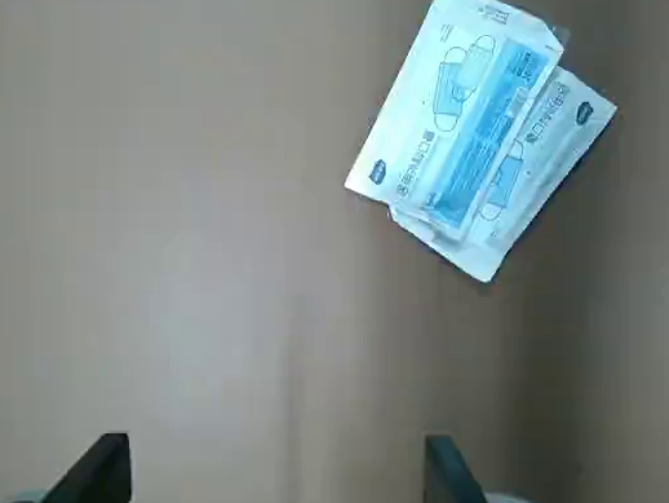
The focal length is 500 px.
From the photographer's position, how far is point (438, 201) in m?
0.569

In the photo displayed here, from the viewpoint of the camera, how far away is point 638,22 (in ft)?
1.918

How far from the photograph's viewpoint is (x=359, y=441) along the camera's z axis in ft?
2.029

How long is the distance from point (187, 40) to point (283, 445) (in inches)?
19.25

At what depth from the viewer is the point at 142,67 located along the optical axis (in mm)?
557

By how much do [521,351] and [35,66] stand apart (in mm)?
654

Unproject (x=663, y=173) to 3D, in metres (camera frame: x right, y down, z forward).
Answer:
(0.381, -0.089, 0.605)

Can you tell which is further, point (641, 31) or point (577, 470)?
point (577, 470)

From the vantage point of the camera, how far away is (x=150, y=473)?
60.5 centimetres

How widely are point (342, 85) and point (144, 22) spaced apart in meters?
0.230

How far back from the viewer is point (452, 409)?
62.1 cm

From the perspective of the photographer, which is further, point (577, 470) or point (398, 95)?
point (577, 470)

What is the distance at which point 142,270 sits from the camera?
579mm

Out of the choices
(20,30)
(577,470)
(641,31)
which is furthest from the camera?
(577,470)

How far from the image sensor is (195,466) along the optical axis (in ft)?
1.994

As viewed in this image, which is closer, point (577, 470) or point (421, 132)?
point (421, 132)

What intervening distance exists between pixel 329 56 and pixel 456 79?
0.462ft

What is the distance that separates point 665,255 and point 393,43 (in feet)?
1.338

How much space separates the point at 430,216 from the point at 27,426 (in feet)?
1.814

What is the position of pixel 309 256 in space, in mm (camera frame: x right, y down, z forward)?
(-30, 7, 590)

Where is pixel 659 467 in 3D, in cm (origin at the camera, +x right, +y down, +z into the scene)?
(41.7, 27.8, 64.8)

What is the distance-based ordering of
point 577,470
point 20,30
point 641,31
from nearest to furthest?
point 20,30 < point 641,31 < point 577,470

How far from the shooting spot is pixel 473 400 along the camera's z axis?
621mm
